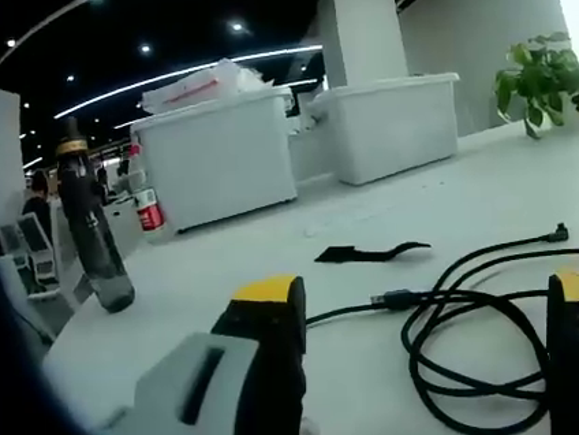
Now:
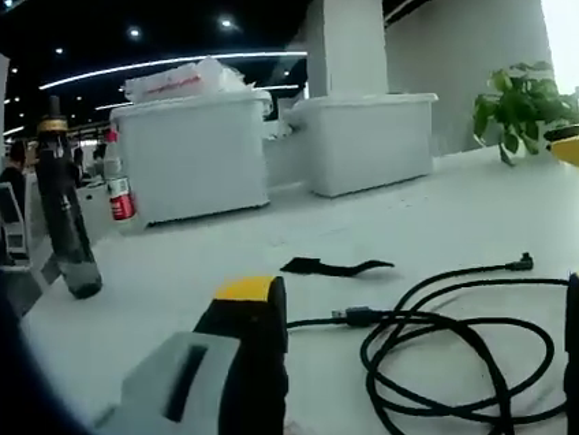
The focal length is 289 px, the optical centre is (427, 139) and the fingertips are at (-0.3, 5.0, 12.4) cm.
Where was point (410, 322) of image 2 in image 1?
[450, 301]
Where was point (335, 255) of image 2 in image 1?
[369, 241]
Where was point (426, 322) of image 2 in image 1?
[466, 300]
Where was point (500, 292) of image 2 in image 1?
[539, 264]
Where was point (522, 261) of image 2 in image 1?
[557, 232]
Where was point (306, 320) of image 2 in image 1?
[344, 308]
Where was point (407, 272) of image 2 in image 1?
[444, 251]
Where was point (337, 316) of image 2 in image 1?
[376, 301]
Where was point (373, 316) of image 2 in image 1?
[412, 298]
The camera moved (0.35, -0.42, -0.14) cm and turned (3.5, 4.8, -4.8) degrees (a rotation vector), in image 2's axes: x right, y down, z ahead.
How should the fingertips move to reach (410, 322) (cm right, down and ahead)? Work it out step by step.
In image 1: (450, 301)
Lens distortion: too large to triangulate
Estimated depth ≈ 17.7 cm
Right of the camera ≈ -1.2 cm
Down from the camera ≈ 13.0 cm
Offset = (right, down, depth) - fingertips = (-1.2, 13.0, 17.7) - (-0.3, 5.0, 12.4) = (-0.9, 8.0, 5.3) cm
Is that point where the fingertips would close? no
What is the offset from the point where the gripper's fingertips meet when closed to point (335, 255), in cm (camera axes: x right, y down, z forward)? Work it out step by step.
In image 1: (369, 241)
Lens distortion: too large to triangulate
Estimated depth ≈ 32.1 cm
Right of the camera ≈ -11.3 cm
Down from the camera ≈ 14.1 cm
Offset = (right, down, depth) - fingertips = (-11.3, 14.1, 32.1) - (-0.3, 5.0, 12.4) = (-11.0, 9.1, 19.7) cm
Is that point where the fingertips would close? no
